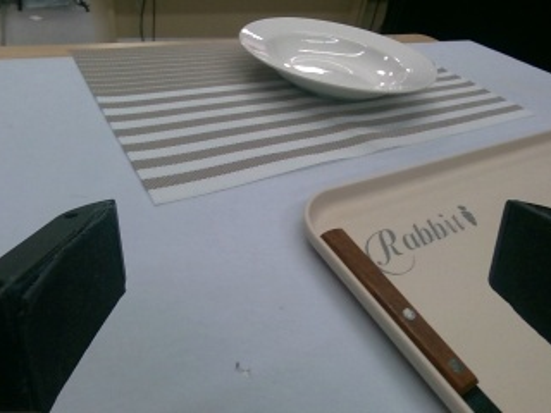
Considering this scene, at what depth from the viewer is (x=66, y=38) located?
225.4cm

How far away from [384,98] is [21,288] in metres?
0.41

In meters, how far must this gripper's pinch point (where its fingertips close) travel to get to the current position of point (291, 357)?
0.08

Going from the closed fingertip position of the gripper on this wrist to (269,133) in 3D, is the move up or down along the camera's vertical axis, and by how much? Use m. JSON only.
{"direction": "up", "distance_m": 0.063}

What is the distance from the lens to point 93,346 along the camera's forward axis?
0.15m

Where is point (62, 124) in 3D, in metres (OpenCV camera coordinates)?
(-0.160, -0.062, 0.276)

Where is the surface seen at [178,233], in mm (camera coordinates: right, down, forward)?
(-55, 15, 210)

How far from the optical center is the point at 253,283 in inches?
7.55

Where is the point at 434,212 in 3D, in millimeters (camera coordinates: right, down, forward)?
(109, 4, 258)

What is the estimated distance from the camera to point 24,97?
0.977 feet

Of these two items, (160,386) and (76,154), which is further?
(76,154)

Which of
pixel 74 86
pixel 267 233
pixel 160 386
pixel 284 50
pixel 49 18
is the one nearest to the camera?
pixel 160 386

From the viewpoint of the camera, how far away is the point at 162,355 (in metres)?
0.16

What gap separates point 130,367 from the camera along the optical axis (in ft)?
0.49

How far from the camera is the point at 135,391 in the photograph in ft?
0.47

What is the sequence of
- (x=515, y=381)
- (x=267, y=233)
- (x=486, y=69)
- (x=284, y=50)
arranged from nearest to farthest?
(x=515, y=381), (x=267, y=233), (x=284, y=50), (x=486, y=69)

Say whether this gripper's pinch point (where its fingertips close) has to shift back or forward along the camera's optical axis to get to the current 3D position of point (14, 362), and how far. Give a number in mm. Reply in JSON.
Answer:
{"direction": "back", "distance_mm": 56}

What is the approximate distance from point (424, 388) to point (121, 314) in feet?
0.45

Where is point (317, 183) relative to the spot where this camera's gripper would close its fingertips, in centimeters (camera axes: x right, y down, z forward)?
(2.3, -1.9, 15.6)

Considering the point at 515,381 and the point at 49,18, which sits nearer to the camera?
the point at 515,381

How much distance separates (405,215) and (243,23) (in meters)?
1.65

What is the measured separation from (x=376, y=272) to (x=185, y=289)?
0.316 ft

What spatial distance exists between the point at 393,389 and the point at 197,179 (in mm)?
167

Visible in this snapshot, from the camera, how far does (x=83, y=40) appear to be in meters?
2.27

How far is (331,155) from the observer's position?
299mm

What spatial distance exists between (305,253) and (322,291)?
2.7 centimetres

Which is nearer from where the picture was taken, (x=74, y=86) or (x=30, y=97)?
(x=30, y=97)
